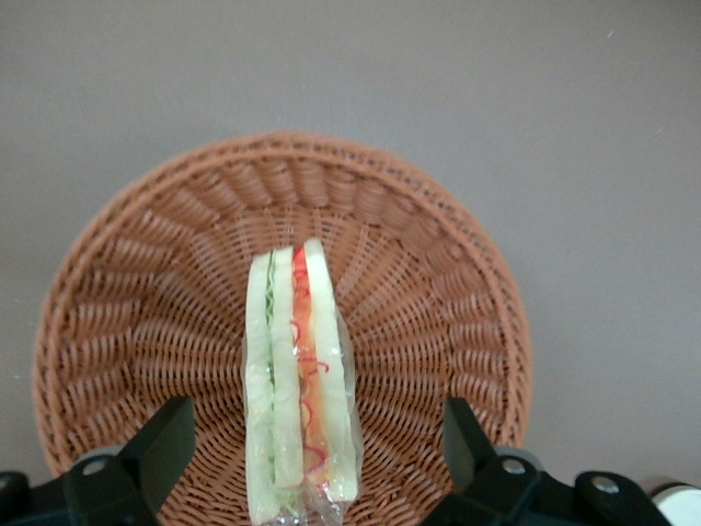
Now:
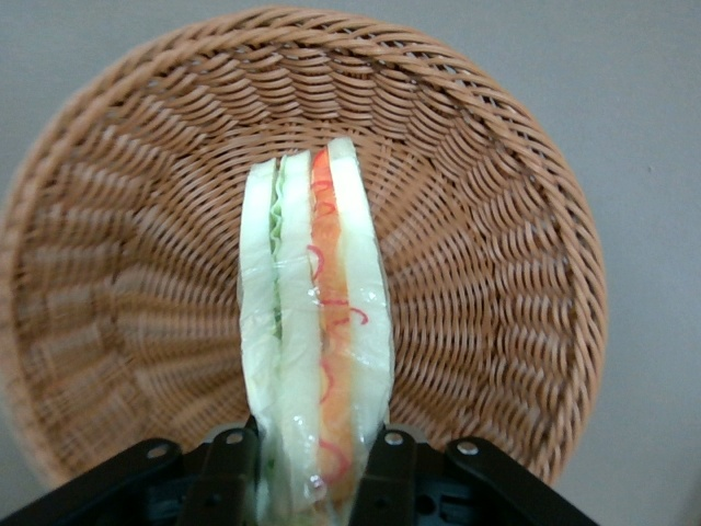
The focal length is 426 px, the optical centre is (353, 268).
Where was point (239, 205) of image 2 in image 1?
[244, 276]
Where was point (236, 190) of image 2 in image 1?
[242, 261]
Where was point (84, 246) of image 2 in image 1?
[115, 303]
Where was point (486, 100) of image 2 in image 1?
[440, 206]
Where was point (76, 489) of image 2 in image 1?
on the gripper
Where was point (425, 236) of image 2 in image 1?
[393, 301]
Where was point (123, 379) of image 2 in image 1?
[136, 415]
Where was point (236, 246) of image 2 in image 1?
[240, 306]
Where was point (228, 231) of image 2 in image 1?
[234, 294]
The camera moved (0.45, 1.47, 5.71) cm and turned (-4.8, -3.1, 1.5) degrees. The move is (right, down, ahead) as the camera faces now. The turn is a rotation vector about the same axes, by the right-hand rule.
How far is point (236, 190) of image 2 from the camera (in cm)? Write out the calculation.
In image 1: (242, 261)
Lens distortion: small
Without the rotation = (242, 261) rotated by (4.8, 3.1, -1.5) degrees = (265, 228)
Disparity in y = 228 - 190 = 38 px
Pixels from centre = 228 - 268 = -40 px
Depth = (focal length * move down - pixels from centre * move ahead) / disparity = (426 * 1.47 - (-40) * 5.71) / 38 = (626.22 - (-228.4)) / 38 = 854.62 / 38 = 22.5 cm
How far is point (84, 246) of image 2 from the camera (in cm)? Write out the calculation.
In image 1: (115, 303)
Lens distortion: small
Without the rotation = (115, 303) rotated by (4.8, 3.1, -1.5) degrees = (146, 272)
Disparity in x = 146 - 84 = 62 px
Pixels from centre = 146 - 353 = -207 px
Depth = (focal length * move right - pixels from centre * move ahead) / disparity = (426 * 0.45 - (-207) * 5.71) / 62 = (191.7 - (-1181.97)) / 62 = 1373.67 / 62 = 22.2 cm
